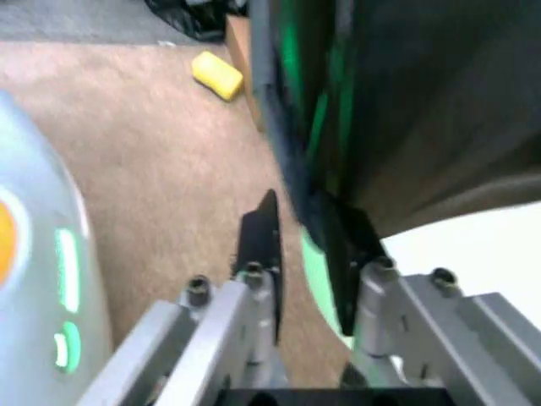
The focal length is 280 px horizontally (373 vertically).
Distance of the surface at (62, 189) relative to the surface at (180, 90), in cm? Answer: My estimate is 42cm.
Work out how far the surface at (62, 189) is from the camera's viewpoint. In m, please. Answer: The surface at (62, 189) sits about 0.25m away.
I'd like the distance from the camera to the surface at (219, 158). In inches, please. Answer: Roughly 22in from the viewpoint.
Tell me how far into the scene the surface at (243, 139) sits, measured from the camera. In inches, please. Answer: About 24in.
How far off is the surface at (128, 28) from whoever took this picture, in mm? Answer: Its depth is about 688mm.
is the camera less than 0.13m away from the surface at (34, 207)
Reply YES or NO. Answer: NO
